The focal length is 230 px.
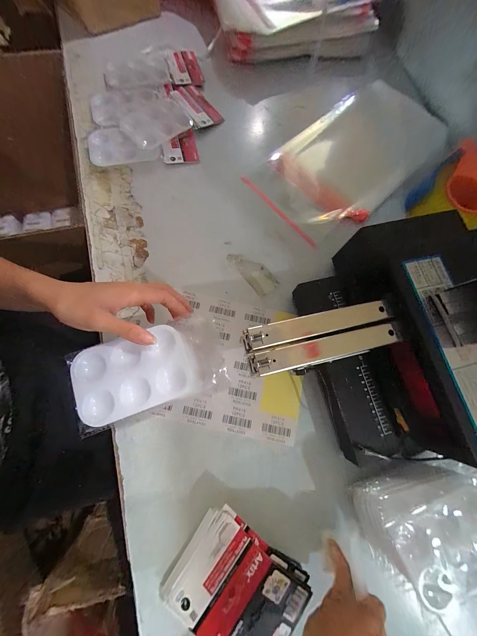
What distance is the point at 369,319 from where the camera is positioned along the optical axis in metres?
0.277

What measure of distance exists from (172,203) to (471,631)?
76.7cm

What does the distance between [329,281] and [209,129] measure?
15.20 inches

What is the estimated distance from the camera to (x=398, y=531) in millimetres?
245

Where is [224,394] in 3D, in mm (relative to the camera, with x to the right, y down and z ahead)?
(-22, 117, 345)

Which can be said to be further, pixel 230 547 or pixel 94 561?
pixel 94 561

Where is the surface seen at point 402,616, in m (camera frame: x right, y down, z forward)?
(0.208, 0.378, 0.286)

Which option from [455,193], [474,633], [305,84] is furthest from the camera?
[305,84]

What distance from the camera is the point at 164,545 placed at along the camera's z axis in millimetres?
290

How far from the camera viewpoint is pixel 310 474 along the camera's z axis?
0.325m

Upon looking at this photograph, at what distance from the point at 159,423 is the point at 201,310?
0.180m

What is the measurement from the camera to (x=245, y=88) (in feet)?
1.997

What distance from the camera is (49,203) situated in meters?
0.805

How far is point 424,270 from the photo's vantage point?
0.907ft

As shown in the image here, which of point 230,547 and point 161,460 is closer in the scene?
point 230,547

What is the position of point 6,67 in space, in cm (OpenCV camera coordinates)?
(-58.6, -63.4, 57.0)

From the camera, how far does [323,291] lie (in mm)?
343

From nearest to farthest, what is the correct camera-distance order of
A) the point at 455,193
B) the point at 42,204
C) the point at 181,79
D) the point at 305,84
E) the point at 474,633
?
the point at 474,633, the point at 455,193, the point at 181,79, the point at 305,84, the point at 42,204

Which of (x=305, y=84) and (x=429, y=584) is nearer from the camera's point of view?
(x=429, y=584)

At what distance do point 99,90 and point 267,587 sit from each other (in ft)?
2.851

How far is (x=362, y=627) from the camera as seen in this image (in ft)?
0.707

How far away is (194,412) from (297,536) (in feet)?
0.689

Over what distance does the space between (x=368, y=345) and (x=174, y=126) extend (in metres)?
0.521
